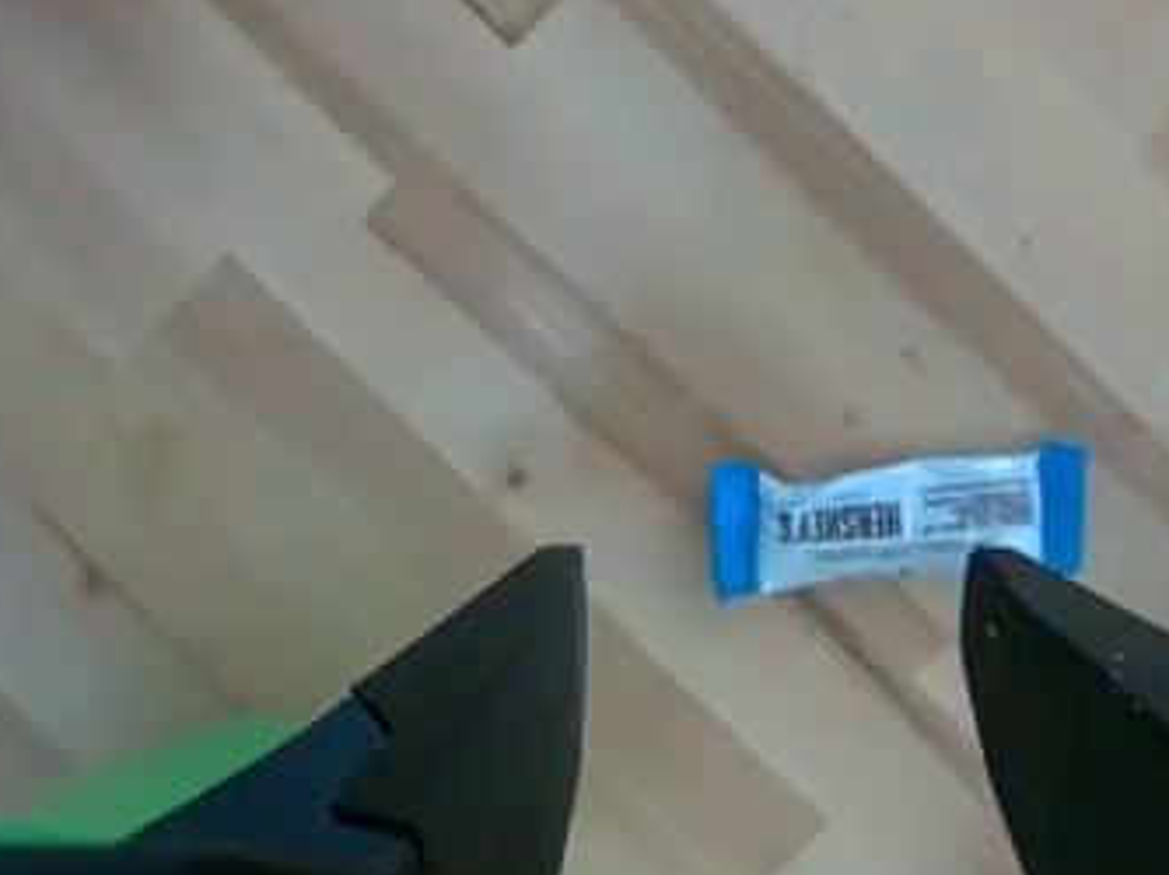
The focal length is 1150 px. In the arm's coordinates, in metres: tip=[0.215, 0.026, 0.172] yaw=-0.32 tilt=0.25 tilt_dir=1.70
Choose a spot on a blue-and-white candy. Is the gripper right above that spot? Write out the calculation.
Blue-and-white candy: pixel (897, 519)
Going straight down, the gripper lands at: (821, 399)
Offset right in the image: about 0.019 m
Offset up in the image: about -0.028 m
Image right, in the arm's axes = (cos(yaw), sin(yaw)) = (cos(-0.32), sin(-0.32)) = (0.949, -0.315)
Image up, in the arm's axes = (-sin(yaw), cos(yaw)) = (0.315, 0.949)
Move = offset right * image right + offset up * image up = 0.019 * (0.949, -0.315) + (-0.028) * (0.315, 0.949) = (0.009, -0.033) m
Target = tip + move = (0.215, 0.026) + (0.009, -0.033) = (0.224, -0.007) m
Length of the move = sqrt(0.009^2 + (-0.033)^2) = 0.034 m
Lined up (within 0.02 m)? 0.034 >= 0.02, so no
